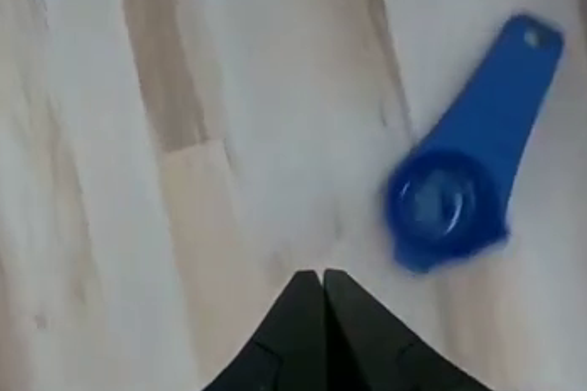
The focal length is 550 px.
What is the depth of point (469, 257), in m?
0.259
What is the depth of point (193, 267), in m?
0.283
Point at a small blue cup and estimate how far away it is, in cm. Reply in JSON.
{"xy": [468, 149], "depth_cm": 25.0}
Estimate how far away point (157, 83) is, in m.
0.289
